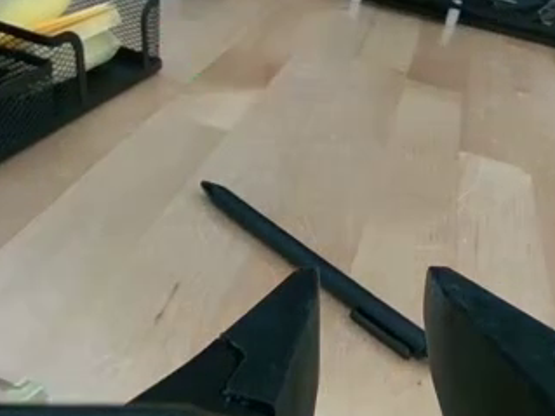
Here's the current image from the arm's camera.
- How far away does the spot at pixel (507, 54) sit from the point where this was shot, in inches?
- 22.0 in
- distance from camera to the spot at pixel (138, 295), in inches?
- 9.1 in
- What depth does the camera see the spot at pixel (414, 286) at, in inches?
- 10.1 in
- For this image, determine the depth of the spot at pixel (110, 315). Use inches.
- 8.7 in
